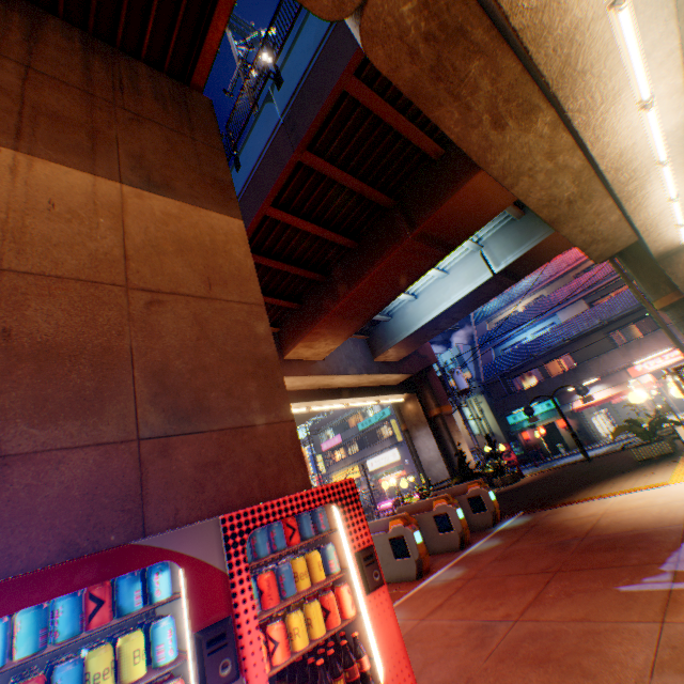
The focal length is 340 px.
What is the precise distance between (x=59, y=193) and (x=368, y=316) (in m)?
10.5

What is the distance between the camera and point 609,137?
633 cm

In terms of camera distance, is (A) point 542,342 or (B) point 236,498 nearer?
(B) point 236,498

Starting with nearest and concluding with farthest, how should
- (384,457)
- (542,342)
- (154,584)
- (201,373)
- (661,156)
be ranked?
1. (154,584)
2. (201,373)
3. (661,156)
4. (542,342)
5. (384,457)

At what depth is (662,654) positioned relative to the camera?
2793 mm

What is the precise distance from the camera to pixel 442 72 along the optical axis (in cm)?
551

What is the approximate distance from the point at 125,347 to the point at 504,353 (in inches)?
1355

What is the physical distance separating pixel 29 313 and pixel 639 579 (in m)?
6.86

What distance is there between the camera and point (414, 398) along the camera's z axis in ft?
68.8

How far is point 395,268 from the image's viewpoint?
423 inches

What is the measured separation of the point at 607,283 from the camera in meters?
26.9

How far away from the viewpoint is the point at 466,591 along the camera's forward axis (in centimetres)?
550

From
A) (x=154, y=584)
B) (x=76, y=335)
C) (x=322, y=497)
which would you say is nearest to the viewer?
(x=154, y=584)

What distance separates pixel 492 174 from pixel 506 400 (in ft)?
84.7

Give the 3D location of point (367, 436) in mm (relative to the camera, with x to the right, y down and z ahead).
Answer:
(3158, 11892, 43000)

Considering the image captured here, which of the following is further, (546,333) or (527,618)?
(546,333)

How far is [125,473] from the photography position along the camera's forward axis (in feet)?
8.46

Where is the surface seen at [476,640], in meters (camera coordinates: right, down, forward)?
(1.55, 3.46, 3.96)

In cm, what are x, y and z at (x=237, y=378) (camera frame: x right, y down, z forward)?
(-109, 39, 358)

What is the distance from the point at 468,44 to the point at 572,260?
30.5m

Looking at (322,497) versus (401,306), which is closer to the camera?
(322,497)

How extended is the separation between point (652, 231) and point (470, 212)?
246 inches

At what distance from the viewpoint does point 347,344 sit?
1700cm
